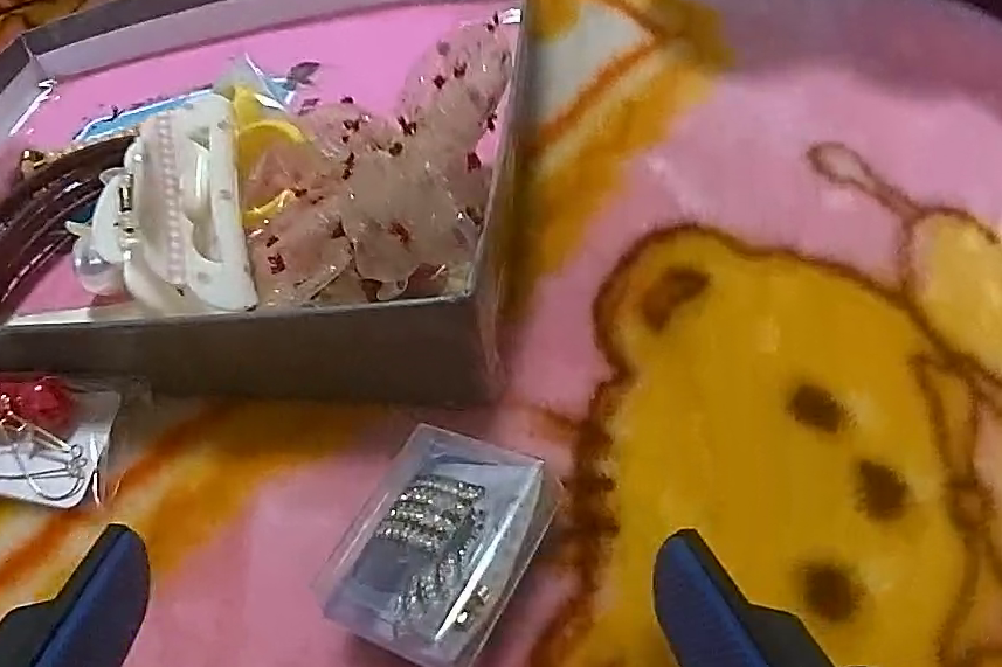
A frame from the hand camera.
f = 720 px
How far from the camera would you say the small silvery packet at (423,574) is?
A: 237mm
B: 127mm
B

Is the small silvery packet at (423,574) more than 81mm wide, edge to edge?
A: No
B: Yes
A

